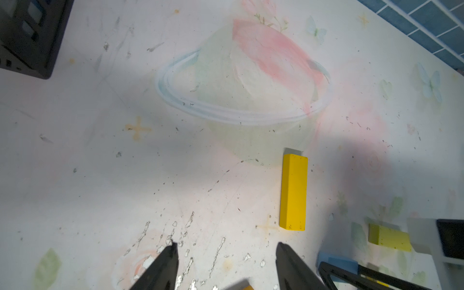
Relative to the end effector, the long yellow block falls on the right.
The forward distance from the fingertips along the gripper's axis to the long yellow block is 102 millimeters.
